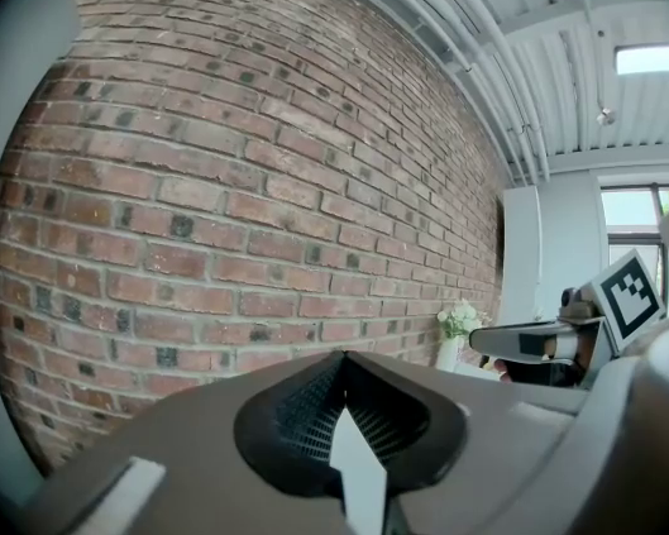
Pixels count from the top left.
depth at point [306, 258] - 40.2 cm
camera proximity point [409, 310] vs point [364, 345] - point [364, 345]
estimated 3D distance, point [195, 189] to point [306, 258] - 25.1 cm
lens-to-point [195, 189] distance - 28.4 cm
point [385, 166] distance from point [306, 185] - 26.6 cm
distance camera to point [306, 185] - 39.0 cm
